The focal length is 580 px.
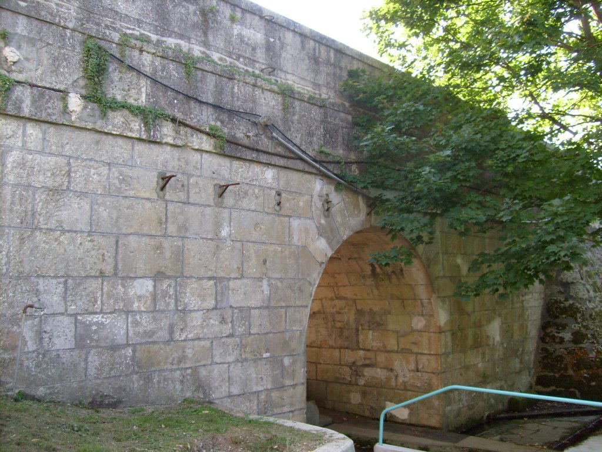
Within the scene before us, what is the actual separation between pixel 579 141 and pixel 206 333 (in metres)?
4.51

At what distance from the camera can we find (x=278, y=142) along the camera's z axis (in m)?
5.98

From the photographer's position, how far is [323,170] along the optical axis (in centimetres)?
642

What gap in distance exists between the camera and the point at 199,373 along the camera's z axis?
507 centimetres

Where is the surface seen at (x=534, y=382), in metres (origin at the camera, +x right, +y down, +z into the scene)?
(4.14, 2.77, 10.30)

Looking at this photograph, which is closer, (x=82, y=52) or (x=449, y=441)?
(x=82, y=52)

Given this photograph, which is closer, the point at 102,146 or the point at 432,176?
the point at 102,146

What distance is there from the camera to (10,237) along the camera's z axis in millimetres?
4051

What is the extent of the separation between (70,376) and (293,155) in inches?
121

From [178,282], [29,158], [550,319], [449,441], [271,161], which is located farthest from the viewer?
[550,319]

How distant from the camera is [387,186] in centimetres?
699

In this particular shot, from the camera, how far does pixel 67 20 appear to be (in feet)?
14.8

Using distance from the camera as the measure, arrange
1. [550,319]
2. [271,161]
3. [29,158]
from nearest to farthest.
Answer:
[29,158] < [271,161] < [550,319]

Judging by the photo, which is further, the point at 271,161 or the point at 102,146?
the point at 271,161

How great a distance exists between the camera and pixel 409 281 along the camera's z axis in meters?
8.09

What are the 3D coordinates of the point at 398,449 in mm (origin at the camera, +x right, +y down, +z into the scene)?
(800, 1835, 4777)

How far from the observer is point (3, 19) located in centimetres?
419

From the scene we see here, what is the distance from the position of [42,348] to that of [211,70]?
2.87 meters

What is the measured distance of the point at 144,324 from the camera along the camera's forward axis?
15.5 ft

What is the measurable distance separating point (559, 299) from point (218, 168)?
7.91m

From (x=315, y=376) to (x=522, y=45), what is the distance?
5.71 metres

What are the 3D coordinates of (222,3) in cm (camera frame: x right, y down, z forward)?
(-78, -221, 577)

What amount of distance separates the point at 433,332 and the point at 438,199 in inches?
86.3
